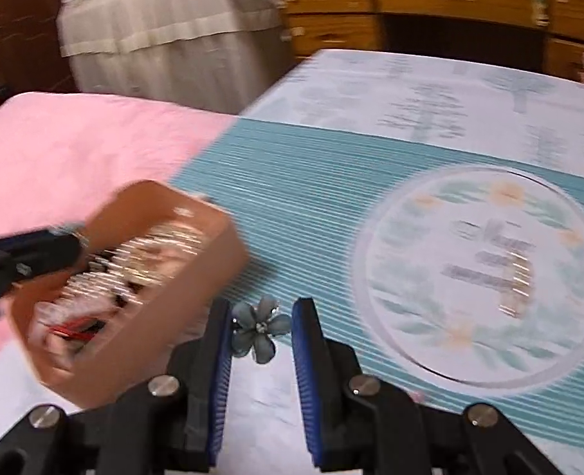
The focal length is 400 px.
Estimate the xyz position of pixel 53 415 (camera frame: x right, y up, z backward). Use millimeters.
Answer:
(-48, -38, -65)

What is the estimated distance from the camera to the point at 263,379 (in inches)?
9.15

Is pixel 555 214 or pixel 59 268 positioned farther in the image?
pixel 555 214

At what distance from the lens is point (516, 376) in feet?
0.633

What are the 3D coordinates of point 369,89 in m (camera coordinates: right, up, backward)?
(0.097, 0.179, -0.450)

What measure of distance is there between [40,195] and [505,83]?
2.885 feet

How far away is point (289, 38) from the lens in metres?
1.284

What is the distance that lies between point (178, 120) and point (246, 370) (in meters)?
0.676

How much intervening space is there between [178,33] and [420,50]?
90.6 cm

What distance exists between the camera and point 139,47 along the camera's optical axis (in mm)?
1482

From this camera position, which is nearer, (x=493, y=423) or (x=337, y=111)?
(x=493, y=423)

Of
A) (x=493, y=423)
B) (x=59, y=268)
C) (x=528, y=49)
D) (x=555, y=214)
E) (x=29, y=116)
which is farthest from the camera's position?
(x=29, y=116)

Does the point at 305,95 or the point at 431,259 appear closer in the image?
the point at 431,259

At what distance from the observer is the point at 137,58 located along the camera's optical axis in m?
1.546

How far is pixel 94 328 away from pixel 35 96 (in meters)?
1.553

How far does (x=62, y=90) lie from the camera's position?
8.934 ft

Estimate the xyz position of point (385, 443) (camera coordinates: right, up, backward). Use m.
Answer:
(0.018, -0.039, -0.066)

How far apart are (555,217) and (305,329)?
258 millimetres

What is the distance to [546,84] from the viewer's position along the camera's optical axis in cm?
38.4

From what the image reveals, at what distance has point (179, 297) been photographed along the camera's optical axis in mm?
259

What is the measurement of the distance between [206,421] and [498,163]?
1.081 ft

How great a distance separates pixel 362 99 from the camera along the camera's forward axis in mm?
436

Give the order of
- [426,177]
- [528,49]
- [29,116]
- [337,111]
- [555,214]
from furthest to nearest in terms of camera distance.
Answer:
1. [29,116]
2. [528,49]
3. [337,111]
4. [426,177]
5. [555,214]
